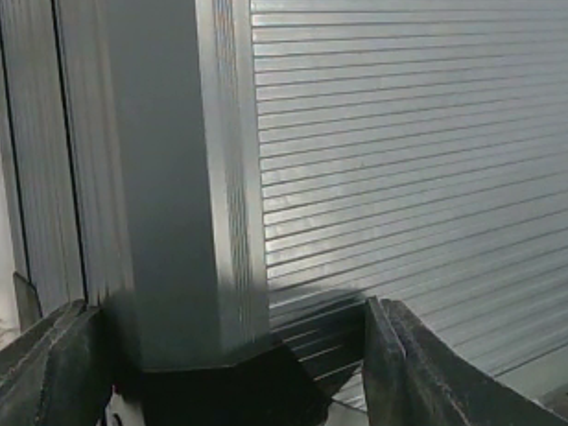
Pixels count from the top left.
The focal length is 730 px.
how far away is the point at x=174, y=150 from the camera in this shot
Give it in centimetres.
11.9cm
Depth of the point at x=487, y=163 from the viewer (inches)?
6.4in
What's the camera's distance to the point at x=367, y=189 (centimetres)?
14.2cm
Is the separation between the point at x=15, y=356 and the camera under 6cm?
no
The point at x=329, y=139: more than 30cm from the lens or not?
no
